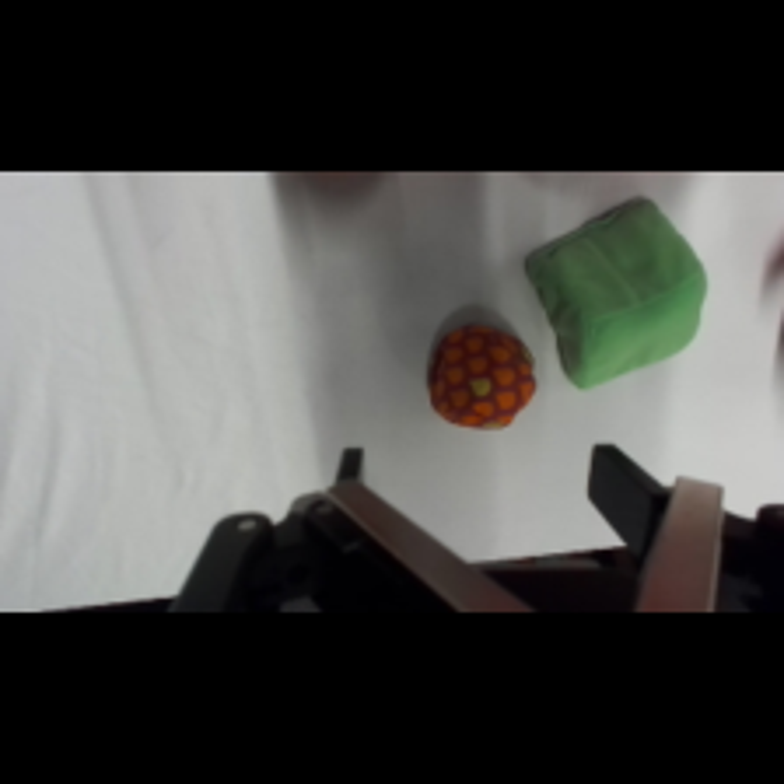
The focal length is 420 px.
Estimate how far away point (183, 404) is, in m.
0.300
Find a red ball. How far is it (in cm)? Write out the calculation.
Position in the image: (481, 376)
Endpoints: (428, 376), (533, 376)
Size in the image = 533 - 428 = 105 px
Actual size ≈ 6.2 cm
Depth = focal length × actual size / size in the image = 420 × 6.2 / 105 = 24.8 cm
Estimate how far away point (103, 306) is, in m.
0.278
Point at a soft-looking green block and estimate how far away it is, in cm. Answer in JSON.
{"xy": [617, 292], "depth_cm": 24.7}
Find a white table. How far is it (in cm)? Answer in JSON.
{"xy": [176, 351], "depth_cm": 28.9}
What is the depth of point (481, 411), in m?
0.246
